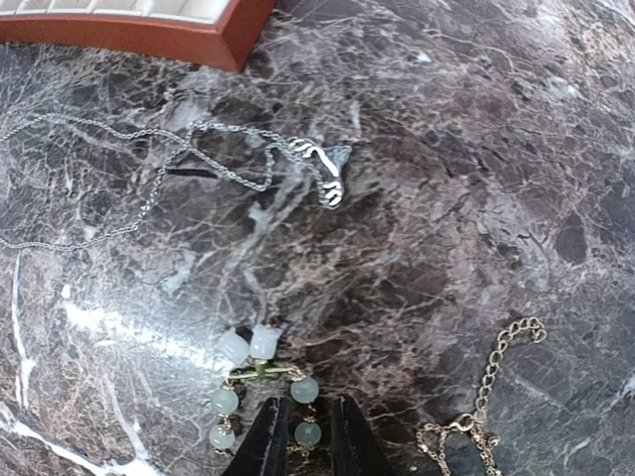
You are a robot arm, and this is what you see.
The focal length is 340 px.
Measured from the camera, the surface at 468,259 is 9.4 centimeters away.
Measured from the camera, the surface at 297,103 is 9.7 centimeters away.
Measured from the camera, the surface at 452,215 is 9.4 centimeters away.
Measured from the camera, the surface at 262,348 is 9.6 centimeters away.
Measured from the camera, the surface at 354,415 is 8.0 centimeters away.
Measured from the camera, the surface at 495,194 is 9.3 centimeters away.
